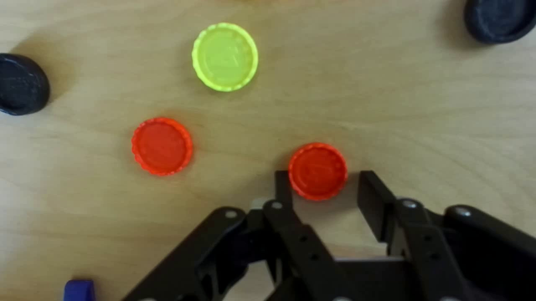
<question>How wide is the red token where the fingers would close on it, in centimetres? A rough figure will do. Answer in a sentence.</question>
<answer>The true width of the red token is 3 centimetres.</answer>
